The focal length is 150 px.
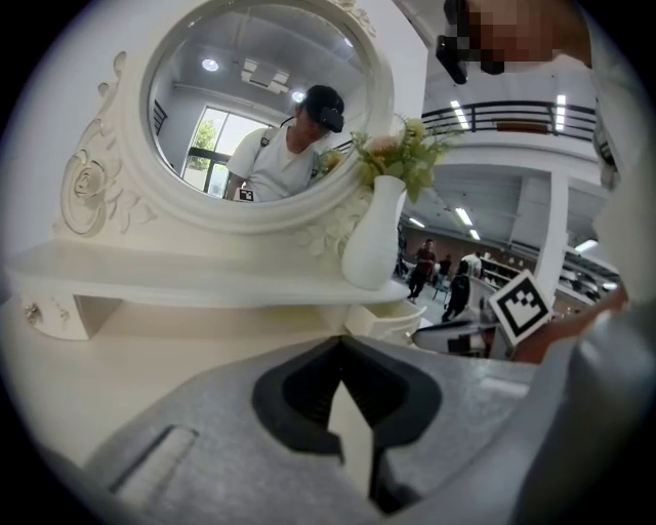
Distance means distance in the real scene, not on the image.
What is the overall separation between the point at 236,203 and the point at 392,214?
27.0cm

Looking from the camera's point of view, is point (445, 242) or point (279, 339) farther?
point (445, 242)

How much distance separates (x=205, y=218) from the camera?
0.199 m

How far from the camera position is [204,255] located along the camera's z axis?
0.217 m

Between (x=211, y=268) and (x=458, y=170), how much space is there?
3269 millimetres

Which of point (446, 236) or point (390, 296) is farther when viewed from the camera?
point (446, 236)

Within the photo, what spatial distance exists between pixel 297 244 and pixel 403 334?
282mm

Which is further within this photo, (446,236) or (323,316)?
(446,236)

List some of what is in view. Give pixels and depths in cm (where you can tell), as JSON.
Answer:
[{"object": "drawer", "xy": [390, 321], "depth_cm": 26.4}, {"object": "oval mirror", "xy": [257, 104]}]

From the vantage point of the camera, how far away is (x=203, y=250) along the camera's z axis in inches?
8.43

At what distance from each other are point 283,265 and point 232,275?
0.318 ft

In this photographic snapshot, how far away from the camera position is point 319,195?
26.9cm

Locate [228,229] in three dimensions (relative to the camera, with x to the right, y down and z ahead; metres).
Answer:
(-0.171, -0.050, 0.222)

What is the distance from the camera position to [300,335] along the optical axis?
277 mm

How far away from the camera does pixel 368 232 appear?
27.1 cm

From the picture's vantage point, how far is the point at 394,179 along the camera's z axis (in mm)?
256

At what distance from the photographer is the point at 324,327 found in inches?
12.62

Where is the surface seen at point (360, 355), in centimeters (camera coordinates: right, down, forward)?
(1.5, 5.4, 7.9)
